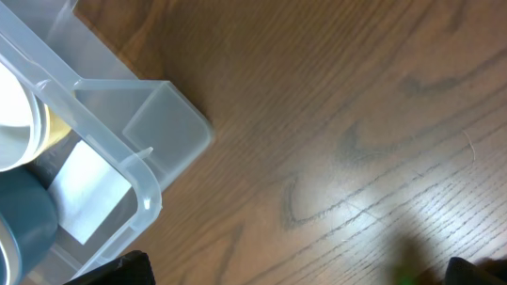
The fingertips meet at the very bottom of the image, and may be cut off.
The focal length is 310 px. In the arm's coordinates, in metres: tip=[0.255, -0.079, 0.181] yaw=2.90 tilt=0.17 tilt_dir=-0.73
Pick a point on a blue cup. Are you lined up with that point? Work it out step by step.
Blue cup: at (25, 207)
Going straight down, the gripper lands at: (326, 133)
Error right in the picture ≈ -0.288 m
Error up in the picture ≈ -0.075 m
Picture right, in the arm's axes = (cos(yaw), sin(yaw)) = (cos(2.90), sin(2.90)) = (-0.971, 0.239)
Picture up, in the arm's axes = (-sin(yaw), cos(yaw)) = (-0.239, -0.971)
Move = error right × picture right + error up × picture up = -0.288 × (-0.971, 0.239) + (-0.075) × (-0.239, -0.971) = (0.298, 0.004) m
Goal = tip + move = (0.255, -0.079) + (0.298, 0.004) = (0.553, -0.075) m
Distance to move = √(0.298² + 0.004²) = 0.298 m
Lined up (within 0.02 m)? 0.298 ≥ 0.02, so no
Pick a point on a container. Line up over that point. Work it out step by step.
Container: at (130, 114)
Going straight down, the gripper lands at: (326, 133)
Error right in the picture ≈ -0.190 m
Error up in the picture ≈ 0.012 m
Picture right, in the arm's axes = (cos(yaw), sin(yaw)) = (cos(2.90), sin(2.90)) = (-0.971, 0.239)
Picture up, in the arm's axes = (-sin(yaw), cos(yaw)) = (-0.239, -0.971)
Move = error right × picture right + error up × picture up = -0.190 × (-0.971, 0.239) + 0.012 × (-0.239, -0.971) = (0.182, -0.057) m
Goal = tip + move = (0.255, -0.079) + (0.182, -0.057) = (0.437, -0.136) m
Distance to move = √(0.182² + (-0.057)²) = 0.191 m
Lined up before the move (within 0.02 m)? 0.191 ≥ 0.02, so no
